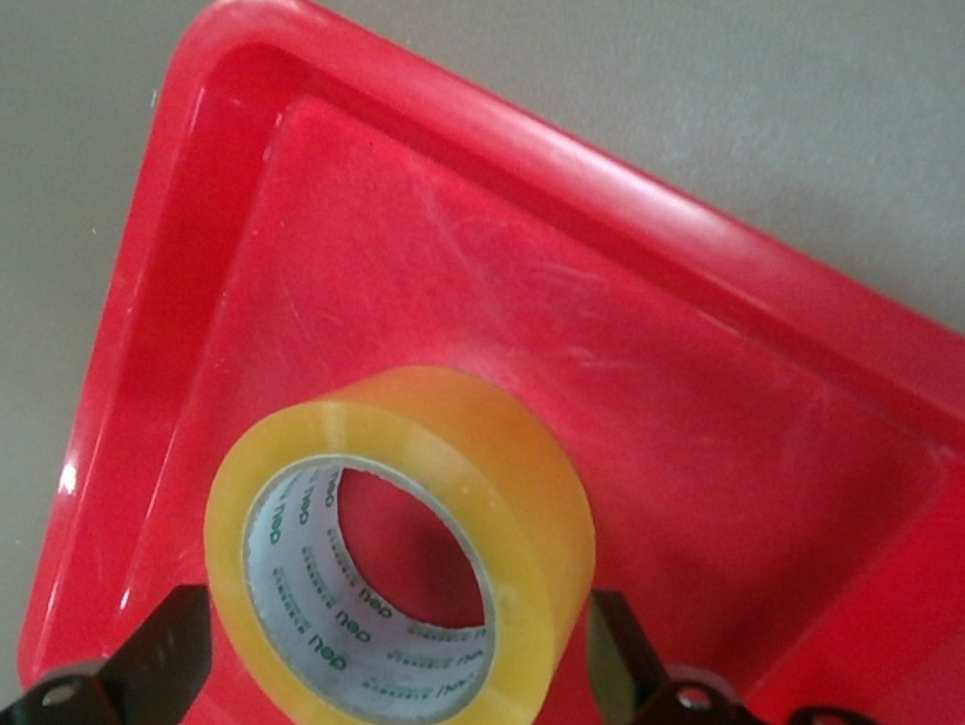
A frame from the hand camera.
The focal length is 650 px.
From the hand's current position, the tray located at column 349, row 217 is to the left.
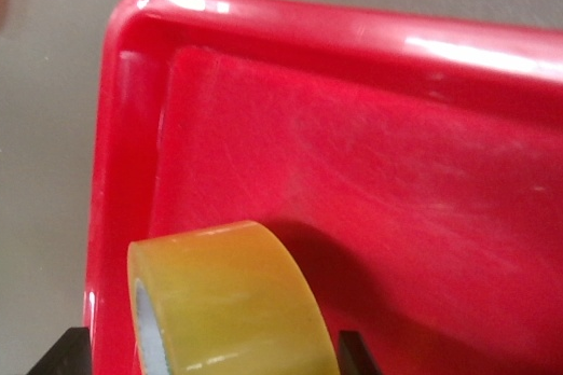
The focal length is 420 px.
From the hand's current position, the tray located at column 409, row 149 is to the right.
